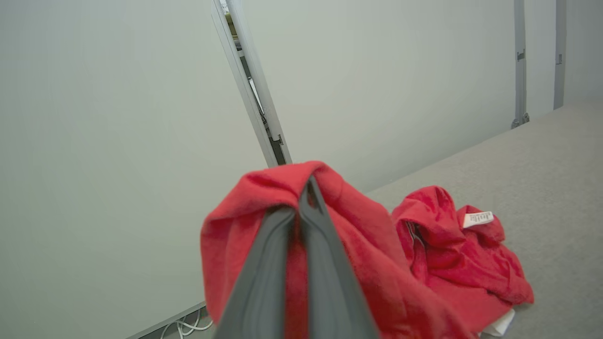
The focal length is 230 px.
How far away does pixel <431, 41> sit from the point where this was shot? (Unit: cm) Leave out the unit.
74.5
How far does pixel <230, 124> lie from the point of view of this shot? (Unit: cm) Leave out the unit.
62.9
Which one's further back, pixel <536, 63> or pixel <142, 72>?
pixel <536, 63>
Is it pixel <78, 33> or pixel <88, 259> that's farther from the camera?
pixel <88, 259>
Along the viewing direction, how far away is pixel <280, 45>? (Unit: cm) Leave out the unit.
61.1
